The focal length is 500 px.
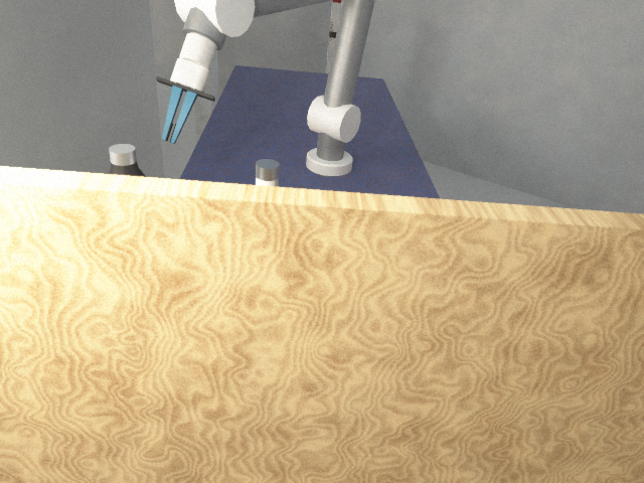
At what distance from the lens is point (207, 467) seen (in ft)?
1.326

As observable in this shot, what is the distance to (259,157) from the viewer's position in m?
1.372

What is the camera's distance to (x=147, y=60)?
2.058 m

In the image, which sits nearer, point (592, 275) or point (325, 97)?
point (592, 275)

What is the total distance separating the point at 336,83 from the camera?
3.992 ft

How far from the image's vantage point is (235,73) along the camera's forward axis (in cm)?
205.2

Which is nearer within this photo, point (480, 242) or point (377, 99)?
point (480, 242)

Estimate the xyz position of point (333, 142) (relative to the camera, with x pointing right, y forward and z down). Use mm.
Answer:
(30, 1283, -257)

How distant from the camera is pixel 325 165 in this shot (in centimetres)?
129.2

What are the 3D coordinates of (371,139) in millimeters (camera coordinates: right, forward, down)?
(158, 1571, -324)

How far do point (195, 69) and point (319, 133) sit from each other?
1.575 ft

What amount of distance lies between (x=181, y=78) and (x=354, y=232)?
697 mm

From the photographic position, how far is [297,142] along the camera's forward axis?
1491 millimetres

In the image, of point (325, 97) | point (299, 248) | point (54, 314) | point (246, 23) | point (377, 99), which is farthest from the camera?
point (377, 99)

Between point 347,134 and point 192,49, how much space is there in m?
0.508

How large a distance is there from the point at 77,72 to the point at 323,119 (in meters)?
0.740

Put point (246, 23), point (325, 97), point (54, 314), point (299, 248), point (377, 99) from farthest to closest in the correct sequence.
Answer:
point (377, 99) > point (325, 97) > point (246, 23) > point (54, 314) > point (299, 248)

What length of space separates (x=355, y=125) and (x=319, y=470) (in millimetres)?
1007

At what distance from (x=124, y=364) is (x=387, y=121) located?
1.529m

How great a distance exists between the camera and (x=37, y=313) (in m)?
0.311

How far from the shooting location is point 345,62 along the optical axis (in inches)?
47.04

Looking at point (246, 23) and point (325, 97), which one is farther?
point (325, 97)

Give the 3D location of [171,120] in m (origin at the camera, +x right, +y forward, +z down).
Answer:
(-0.266, 0.875, -0.214)
